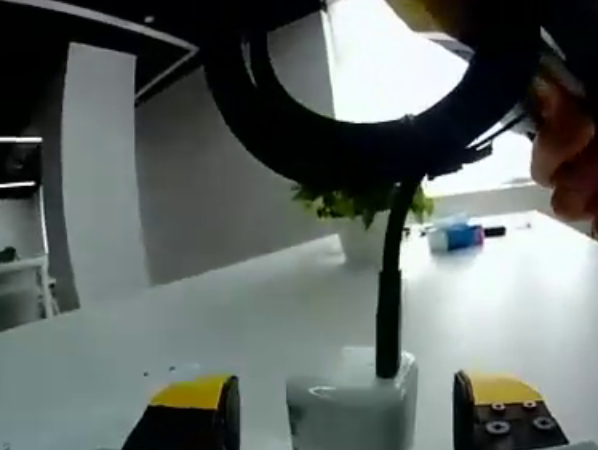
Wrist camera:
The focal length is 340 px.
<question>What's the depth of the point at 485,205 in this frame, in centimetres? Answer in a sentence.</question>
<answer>The range from the camera to the point at 485,205 is 180.5 cm.</answer>
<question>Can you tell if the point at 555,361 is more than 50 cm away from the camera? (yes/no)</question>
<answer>No</answer>
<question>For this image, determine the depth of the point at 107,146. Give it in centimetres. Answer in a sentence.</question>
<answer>The estimated depth of the point at 107,146 from the camera is 258.8 cm.</answer>
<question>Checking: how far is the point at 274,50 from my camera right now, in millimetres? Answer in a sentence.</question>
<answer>The camera is separated from the point at 274,50 by 2499 mm.</answer>
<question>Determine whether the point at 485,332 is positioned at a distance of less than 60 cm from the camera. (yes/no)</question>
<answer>Yes</answer>
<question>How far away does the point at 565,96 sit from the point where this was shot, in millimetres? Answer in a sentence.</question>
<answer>The point at 565,96 is at a depth of 85 mm.</answer>
